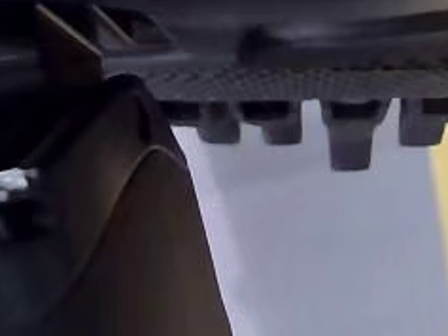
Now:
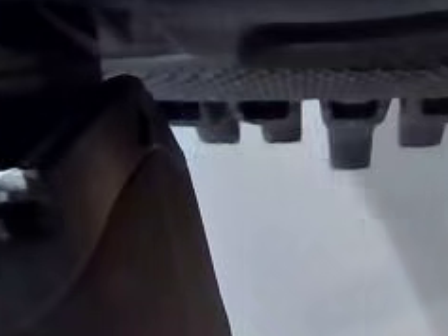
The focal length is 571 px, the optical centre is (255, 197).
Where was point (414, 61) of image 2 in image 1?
on the gripper
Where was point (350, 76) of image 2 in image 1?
on the gripper
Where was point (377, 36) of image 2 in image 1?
on the gripper
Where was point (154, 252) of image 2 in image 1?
on the gripper
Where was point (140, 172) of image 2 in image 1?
on the gripper
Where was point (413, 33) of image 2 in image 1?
on the gripper
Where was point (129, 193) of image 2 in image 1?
on the gripper
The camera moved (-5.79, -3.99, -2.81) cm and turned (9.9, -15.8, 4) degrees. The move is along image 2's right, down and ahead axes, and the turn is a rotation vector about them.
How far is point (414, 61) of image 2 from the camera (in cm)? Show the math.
Same point in image 1: it moves with the camera, so can't triangulate
Depth by eye ≈ 7.0 cm
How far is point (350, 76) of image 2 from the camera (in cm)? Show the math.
Same point in image 1: it moves with the camera, so can't triangulate
Depth by eye ≈ 7.6 cm
